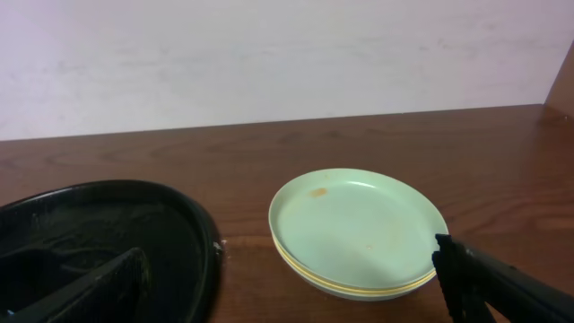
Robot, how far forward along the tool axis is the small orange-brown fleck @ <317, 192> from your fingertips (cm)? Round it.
26 centimetres

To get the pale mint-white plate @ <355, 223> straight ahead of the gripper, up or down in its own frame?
down

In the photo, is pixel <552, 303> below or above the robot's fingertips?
below

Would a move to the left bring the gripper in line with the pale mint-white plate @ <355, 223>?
no

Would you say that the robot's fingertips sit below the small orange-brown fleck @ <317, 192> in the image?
yes

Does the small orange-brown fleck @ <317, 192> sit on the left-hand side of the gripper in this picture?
no

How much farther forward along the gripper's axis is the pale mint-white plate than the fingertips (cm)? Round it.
20 centimetres

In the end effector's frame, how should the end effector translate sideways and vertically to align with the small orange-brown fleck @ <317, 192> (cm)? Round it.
right by 4 centimetres; down by 12 centimetres

